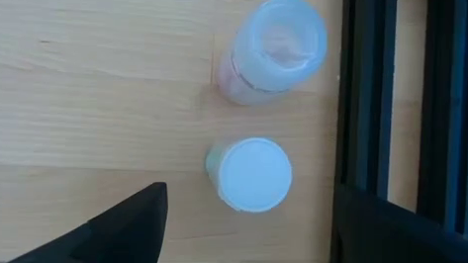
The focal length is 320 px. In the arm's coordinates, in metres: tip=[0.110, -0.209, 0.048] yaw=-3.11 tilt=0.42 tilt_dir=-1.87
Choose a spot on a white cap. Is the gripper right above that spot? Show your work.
White cap: pixel (255, 166)
Where the gripper would land: (254, 200)
Error right in the picture: about 0.000 m
Error up in the picture: about 0.011 m
Picture right, in the arm's axes = (cos(yaw), sin(yaw)) = (cos(-3.11), sin(-3.11)) = (-1.000, -0.032)
Picture up, in the arm's axes = (-sin(yaw), cos(yaw)) = (0.032, -1.000)
Move = error right * picture right + error up * picture up = 0.000 * (-1.000, -0.032) + 0.011 * (0.032, -1.000) = (0.000, -0.011) m
New position = tip + move = (0.110, -0.209) + (0.000, -0.011) = (0.110, -0.220) m
Length of the move = sqrt(0.000^2 + (-0.011)^2) = 0.011 m
Lined up (within 0.02 m)? 0.011 < 0.02, so yes
